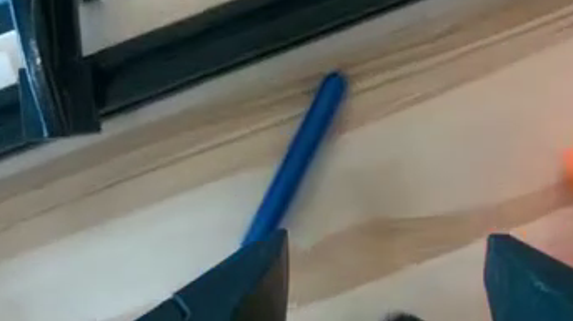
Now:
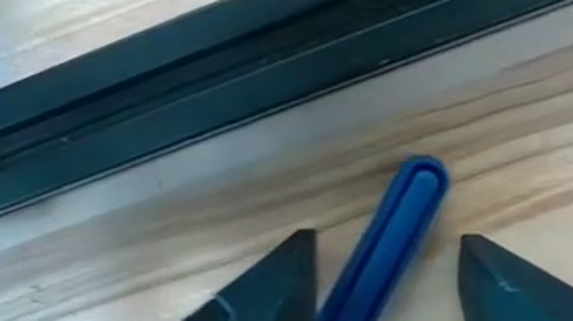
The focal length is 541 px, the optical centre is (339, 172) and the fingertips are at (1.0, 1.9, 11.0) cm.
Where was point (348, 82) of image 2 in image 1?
[303, 37]
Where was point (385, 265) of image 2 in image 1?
[310, 138]
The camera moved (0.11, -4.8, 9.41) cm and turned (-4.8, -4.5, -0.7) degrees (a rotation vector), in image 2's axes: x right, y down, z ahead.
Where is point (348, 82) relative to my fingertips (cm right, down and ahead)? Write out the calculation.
In image 1: (303, 37)
Lens distortion: small
Corrected for the turn = (303, 37) rotated by (4.8, 4.5, 0.7) degrees = (347, -12)
Parallax in y = -12 − 82 = -94 px
Pixels from centre = -12 − 172 = -184 px
Depth = (focal length × move down − pixels from centre × move ahead) ÷ parallax = (541 × (-4.8) − (-184) × 9.41) ÷ (-94) = (-2596.8 − (-1731.44)) ÷ (-94) = -865.36 ÷ (-94) = 9.2 cm
Right of the camera = (x − centre x) × depth ÷ focal length = (348 − 339) × 9.2 ÷ 541 = 0.2 cm
Down from the camera = (y − centre y) × depth ÷ focal length = (82 − 172) × 9.2 ÷ 541 = -1.5 cm
From the fingertips = (right, down, depth) − fingertips = (0.2, -1.5, 9.2) − (1.0, 1.9, 11.0) = (-0.8, -3.4, -1.8) cm
Between the fingers? no
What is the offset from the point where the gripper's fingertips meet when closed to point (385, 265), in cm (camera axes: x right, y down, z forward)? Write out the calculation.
In image 1: (310, 138)
Lens distortion: small
Corrected for the turn = (310, 138) rotated by (4.8, 4.5, 0.7) degrees = (353, 92)
Parallax in y = 92 − 265 = -173 px
Pixels from centre = 92 − 172 = -80 px
Depth = (focal length × move down − pixels from centre × move ahead) ÷ parallax = (541 × (-4.8) − (-80) × 9.41) ÷ (-173) = (-2596.8 − (-752.8)) ÷ (-173) = -1844 ÷ (-173) = 10.7 cm
Right of the camera = (x − centre x) × depth ÷ focal length = (385 − 339) × 10.7 ÷ 541 = 0.9 cm
Down from the camera = (y − centre y) × depth ÷ focal length = (265 − 172) × 10.7 ÷ 541 = 1.8 cm
From the fingertips = (right, down, depth) − fingertips = (0.9, 1.8, 10.7) − (1.0, 1.9, 11.0) = (-0.1, -0.1, -0.3) cm
Between the fingers? yes
